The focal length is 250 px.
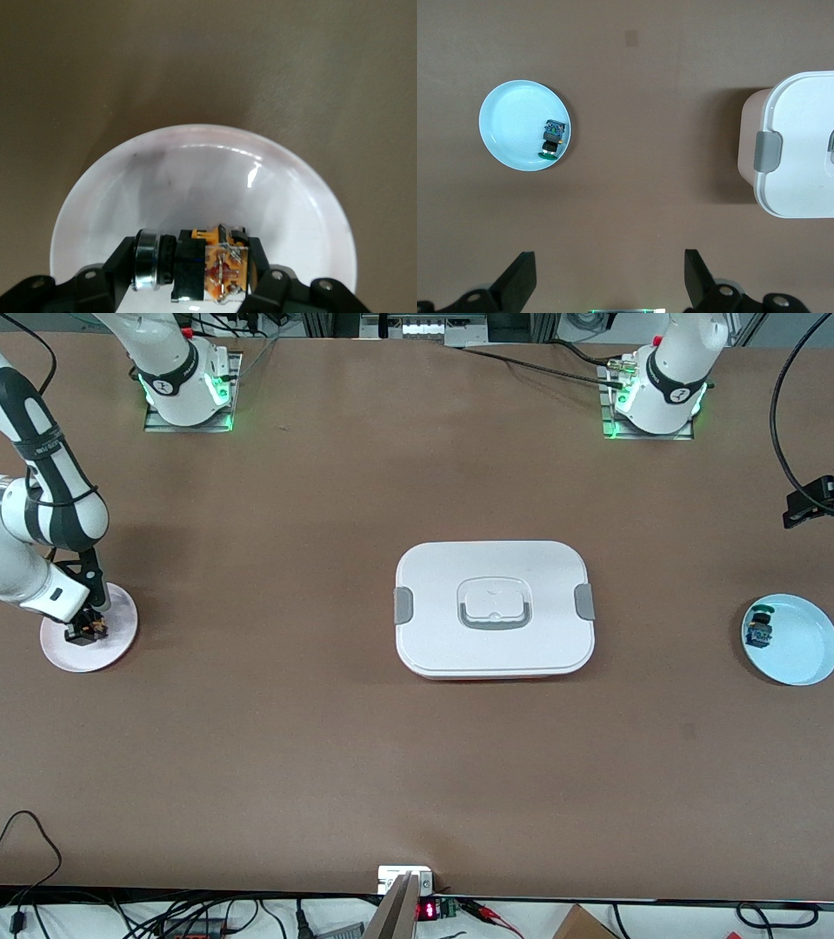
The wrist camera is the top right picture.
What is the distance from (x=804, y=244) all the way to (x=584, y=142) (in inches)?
22.68

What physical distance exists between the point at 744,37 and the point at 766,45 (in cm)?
4.8

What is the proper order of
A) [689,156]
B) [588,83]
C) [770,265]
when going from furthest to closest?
[770,265]
[689,156]
[588,83]

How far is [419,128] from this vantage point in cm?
52.3

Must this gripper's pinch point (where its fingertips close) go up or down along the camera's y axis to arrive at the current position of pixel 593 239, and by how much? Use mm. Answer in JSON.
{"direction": "down", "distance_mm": 126}

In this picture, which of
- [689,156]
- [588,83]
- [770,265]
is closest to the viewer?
[588,83]

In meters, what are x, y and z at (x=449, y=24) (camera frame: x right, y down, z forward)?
(-0.338, -0.257, 0.477)

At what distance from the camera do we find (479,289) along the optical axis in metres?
0.11

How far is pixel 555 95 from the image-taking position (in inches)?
19.46

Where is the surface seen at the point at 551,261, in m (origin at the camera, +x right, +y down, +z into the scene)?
(-0.183, 0.246, 0.604)

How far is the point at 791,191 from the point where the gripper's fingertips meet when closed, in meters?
0.37

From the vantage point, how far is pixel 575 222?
58.0 centimetres

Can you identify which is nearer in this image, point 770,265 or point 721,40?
point 721,40

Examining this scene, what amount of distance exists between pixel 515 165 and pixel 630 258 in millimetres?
342

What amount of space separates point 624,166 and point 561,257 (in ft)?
0.89

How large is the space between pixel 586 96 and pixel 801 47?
439mm

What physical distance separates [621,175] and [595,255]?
0.21m

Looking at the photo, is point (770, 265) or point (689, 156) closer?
point (689, 156)

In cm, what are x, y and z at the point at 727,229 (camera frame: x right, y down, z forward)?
(23.5, 16.4, 59.1)

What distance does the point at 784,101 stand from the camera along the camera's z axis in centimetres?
37.2

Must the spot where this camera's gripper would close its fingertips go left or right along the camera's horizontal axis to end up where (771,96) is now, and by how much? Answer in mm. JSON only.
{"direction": "right", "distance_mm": 224}

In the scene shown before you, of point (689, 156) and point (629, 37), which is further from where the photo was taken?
point (689, 156)

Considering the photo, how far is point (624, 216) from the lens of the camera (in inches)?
22.78

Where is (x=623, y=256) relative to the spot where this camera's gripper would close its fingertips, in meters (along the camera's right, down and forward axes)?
(0.000, 0.171, 0.440)

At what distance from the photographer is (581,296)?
2.067ft

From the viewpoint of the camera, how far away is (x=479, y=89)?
50.6 cm

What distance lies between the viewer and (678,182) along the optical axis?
561 millimetres
